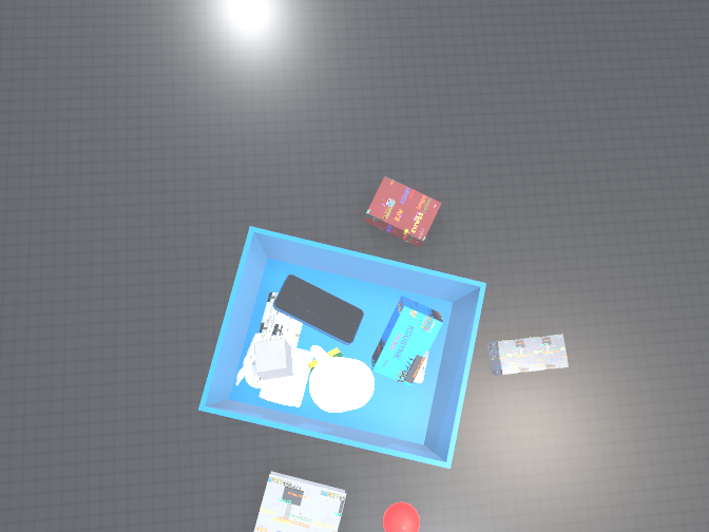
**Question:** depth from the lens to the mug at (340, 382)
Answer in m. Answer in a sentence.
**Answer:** It's about 0.973 m away.

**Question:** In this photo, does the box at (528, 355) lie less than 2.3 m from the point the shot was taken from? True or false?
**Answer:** True

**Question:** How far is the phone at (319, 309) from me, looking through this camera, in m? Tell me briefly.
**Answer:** Roughly 1.048 m.

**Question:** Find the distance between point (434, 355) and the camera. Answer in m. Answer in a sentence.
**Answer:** Its depth is about 1.137 m.

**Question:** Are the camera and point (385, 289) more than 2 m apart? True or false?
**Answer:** False

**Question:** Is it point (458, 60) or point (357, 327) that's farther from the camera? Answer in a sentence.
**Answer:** Point (458, 60) is the more distant one.

